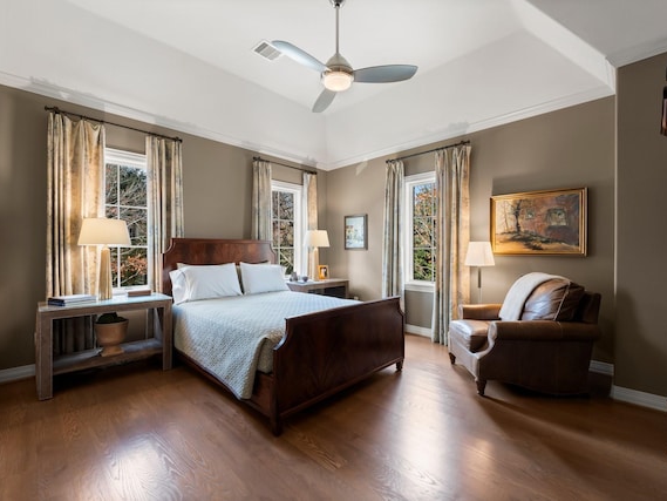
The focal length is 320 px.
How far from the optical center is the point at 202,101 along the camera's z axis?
4.23 metres

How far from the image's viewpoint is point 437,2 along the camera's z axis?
9.98 feet

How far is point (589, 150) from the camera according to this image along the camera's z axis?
3.35 metres

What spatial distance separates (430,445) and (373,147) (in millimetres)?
4301

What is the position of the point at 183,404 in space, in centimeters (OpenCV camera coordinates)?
(-124, 127, 268)

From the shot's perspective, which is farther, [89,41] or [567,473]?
[89,41]

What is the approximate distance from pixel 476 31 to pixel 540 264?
2651mm

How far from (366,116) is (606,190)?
326 centimetres

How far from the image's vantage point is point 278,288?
14.6 ft

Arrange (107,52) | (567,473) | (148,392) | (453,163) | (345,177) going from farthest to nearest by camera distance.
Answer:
(345,177), (453,163), (107,52), (148,392), (567,473)

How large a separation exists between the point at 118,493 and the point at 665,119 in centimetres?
371

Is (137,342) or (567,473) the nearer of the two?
(567,473)

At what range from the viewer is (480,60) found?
3.78 m

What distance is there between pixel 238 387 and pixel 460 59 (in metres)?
4.30

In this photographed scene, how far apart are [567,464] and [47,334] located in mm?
3918

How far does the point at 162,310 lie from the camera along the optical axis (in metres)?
3.44

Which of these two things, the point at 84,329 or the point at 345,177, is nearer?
the point at 84,329

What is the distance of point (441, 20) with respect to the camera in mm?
3292

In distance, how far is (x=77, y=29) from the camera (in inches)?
126

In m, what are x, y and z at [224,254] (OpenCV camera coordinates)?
(-1.51, 0.05, 4.49)

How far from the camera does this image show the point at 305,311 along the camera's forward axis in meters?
3.06

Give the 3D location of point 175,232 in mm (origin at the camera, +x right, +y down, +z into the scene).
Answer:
(-1976, -220, 4051)

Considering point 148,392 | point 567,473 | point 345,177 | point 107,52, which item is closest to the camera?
point 567,473
